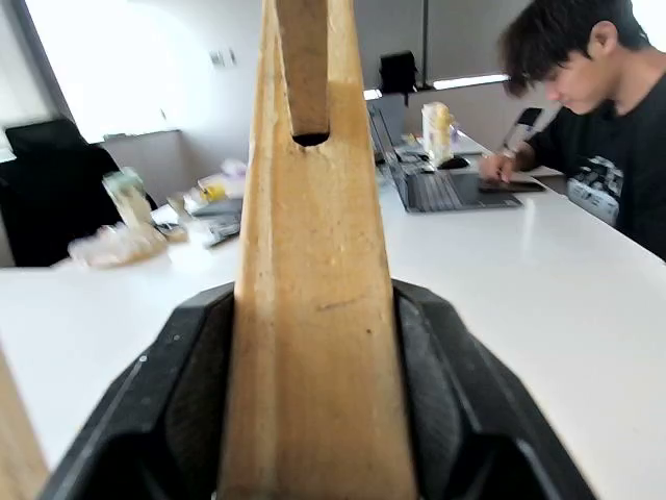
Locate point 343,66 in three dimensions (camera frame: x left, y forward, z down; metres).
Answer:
(-0.006, 0.110, -0.070)

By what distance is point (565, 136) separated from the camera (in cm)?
76.8

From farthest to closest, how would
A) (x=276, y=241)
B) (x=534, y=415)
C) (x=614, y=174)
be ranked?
(x=614, y=174), (x=276, y=241), (x=534, y=415)

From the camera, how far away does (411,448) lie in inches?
2.53

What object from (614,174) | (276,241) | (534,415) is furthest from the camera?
(614,174)

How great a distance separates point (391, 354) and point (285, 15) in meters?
0.081

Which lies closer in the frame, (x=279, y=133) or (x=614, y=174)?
(x=279, y=133)

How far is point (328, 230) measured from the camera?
3.38 inches

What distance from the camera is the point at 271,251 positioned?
3.31 inches

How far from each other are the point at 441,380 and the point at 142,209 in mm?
926

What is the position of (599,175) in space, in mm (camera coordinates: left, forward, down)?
(-583, 674, -197)

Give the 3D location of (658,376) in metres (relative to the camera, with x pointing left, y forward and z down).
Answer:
(-0.296, 0.277, 0.097)

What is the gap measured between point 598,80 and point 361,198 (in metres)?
0.764

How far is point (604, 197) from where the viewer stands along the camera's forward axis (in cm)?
66.3

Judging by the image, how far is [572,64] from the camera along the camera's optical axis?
56.8cm

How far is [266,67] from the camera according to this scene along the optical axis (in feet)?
0.352

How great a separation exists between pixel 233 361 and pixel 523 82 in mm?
767

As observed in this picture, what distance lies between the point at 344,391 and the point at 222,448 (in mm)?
28

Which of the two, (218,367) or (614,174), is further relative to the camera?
(614,174)

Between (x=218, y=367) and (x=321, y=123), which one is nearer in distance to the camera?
(x=218, y=367)

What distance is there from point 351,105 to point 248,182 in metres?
0.042

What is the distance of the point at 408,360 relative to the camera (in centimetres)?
7.0

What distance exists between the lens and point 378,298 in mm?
78
